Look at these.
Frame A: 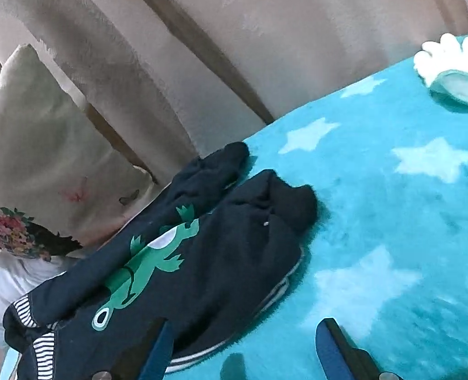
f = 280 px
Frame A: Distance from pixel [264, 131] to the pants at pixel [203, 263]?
around 0.19 m
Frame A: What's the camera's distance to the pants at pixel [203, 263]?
around 0.18 m
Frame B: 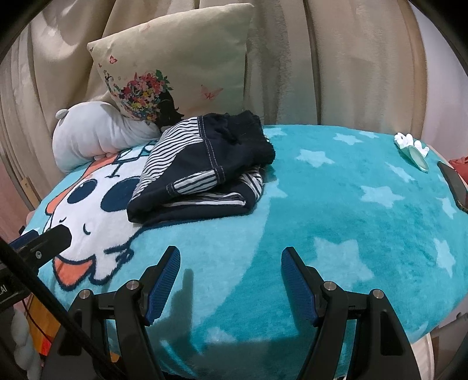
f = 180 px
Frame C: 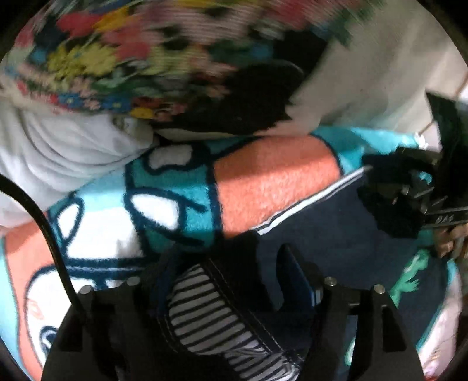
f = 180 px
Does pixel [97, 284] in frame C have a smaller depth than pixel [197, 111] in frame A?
yes
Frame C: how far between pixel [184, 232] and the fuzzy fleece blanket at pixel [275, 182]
around 0.08 m
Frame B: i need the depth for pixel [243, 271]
around 0.13 m
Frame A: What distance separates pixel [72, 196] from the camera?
around 0.31 m
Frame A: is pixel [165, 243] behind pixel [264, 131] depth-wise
no
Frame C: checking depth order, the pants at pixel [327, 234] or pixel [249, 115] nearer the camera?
pixel [249, 115]
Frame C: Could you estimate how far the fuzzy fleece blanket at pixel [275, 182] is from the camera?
around 0.14 m
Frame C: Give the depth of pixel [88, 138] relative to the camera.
around 0.09 m
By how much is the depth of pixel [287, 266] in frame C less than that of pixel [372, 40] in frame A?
0.18 m
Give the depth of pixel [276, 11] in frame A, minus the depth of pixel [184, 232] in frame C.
0.14 m
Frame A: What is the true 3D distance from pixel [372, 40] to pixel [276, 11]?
around 0.12 m
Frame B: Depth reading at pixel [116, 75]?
around 0.25 m
